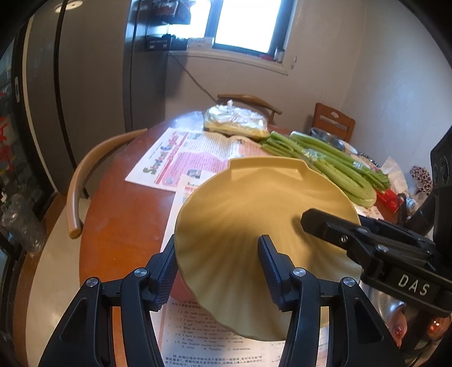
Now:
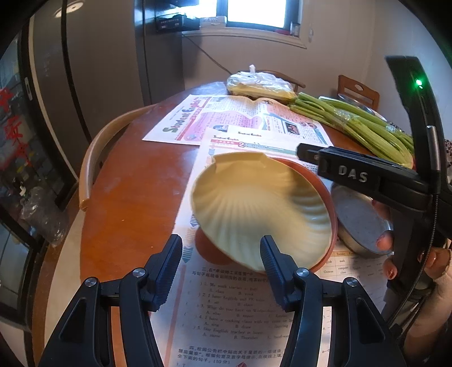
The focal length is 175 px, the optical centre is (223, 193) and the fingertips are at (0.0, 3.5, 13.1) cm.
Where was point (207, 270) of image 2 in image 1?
[182, 302]
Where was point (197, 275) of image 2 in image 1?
[175, 305]
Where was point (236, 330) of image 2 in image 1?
[204, 343]
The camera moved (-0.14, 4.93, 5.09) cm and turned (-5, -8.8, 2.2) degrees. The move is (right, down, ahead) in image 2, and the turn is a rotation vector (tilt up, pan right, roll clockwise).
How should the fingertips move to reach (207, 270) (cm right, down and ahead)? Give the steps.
In image 1: (182, 302)
Lens distortion: too large to triangulate
Estimated depth ≈ 14.9 cm
Right of the camera ≈ -1.5 cm
Down from the camera ≈ 7.1 cm
Offset = (right, down, depth) - fingertips = (-1.5, 7.1, 14.9) - (0.0, 3.5, 13.1) = (-1.5, 3.6, 1.8) cm
Would closing now pinch that exact spot? no
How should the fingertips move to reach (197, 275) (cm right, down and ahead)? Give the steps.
In image 1: (175, 305)
Lens distortion: too large to triangulate
Estimated depth ≈ 14.5 cm
Right of the camera ≈ -2.3 cm
Down from the camera ≈ 7.4 cm
Offset = (right, down, depth) - fingertips = (-2.3, 7.4, 14.5) - (0.0, 3.5, 13.1) = (-2.3, 3.9, 1.4) cm
Would closing now pinch that exact spot? no
